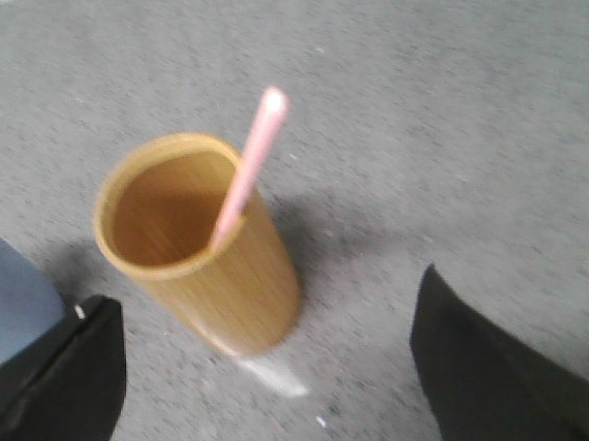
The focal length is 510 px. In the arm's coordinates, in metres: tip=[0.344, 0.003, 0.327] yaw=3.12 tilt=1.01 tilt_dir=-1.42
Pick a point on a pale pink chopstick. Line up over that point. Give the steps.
Pale pink chopstick: at (247, 165)
Going straight down, the gripper lands: below the picture
Gap right in the picture ≈ -0.017 m
Gap up in the picture ≈ 0.081 m
Picture right, in the arm's axes = (cos(yaw), sin(yaw)) = (cos(3.12), sin(3.12)) = (-1.000, 0.022)
Picture up, in the arm's axes = (-sin(yaw), cos(yaw)) = (-0.022, -1.000)
Move = gap right × picture right + gap up × picture up = -0.017 × (-1.000, 0.022) + 0.081 × (-0.022, -1.000) = (0.015, -0.081) m
New position = tip + move = (0.344, 0.003) + (0.015, -0.081) = (0.359, -0.078) m
Distance to move = √(0.015² + (-0.081)²) = 0.082 m
Already lined up (within 0.02 m)? 0.082 ≥ 0.02, so no
